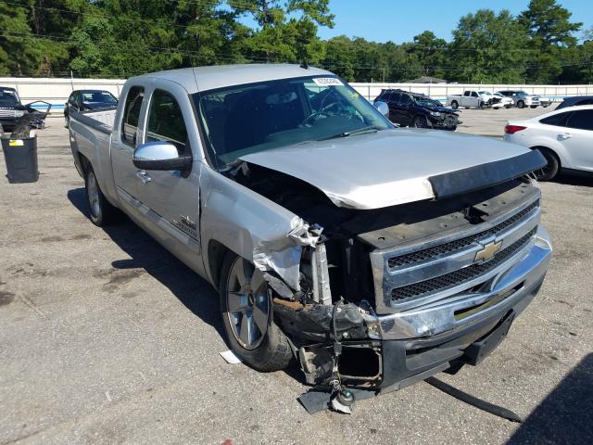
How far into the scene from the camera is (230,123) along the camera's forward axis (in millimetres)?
3979

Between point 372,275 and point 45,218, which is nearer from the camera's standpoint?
point 372,275

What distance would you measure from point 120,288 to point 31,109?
26.6 ft

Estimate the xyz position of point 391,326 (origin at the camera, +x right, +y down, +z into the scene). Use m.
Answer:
(0.49, 0.54, 2.65)

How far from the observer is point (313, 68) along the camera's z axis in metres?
5.14

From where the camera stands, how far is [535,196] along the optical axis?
3.58m

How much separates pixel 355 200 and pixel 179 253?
6.97 feet

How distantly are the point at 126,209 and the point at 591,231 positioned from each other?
572 cm

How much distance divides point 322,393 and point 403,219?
111 centimetres

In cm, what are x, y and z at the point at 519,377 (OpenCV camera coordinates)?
(144, 100, 332)

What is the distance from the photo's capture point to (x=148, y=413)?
10.0 feet

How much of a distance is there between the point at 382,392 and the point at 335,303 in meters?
0.56

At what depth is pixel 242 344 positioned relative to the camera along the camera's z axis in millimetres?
3525

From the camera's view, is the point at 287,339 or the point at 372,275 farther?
the point at 287,339

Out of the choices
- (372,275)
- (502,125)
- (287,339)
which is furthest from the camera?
(502,125)

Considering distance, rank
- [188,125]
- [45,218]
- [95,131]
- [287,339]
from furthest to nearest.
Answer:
[45,218], [95,131], [188,125], [287,339]

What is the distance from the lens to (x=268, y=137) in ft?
13.1

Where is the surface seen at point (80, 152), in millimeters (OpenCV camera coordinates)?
(-2931, -948, 6984)

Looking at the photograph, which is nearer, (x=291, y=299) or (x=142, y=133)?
(x=291, y=299)

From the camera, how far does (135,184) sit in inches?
189

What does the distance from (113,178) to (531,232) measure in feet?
13.4

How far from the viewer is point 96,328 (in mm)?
4121

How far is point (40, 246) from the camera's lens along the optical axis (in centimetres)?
620
